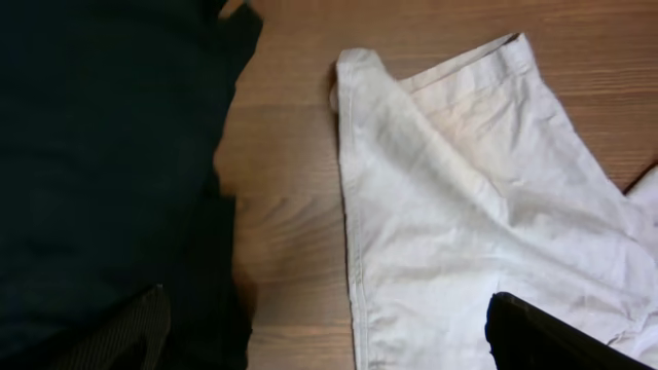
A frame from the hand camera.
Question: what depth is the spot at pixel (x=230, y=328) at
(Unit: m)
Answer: ~0.301 m

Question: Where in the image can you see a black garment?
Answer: (x=103, y=154)

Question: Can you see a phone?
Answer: no

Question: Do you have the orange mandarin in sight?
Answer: no

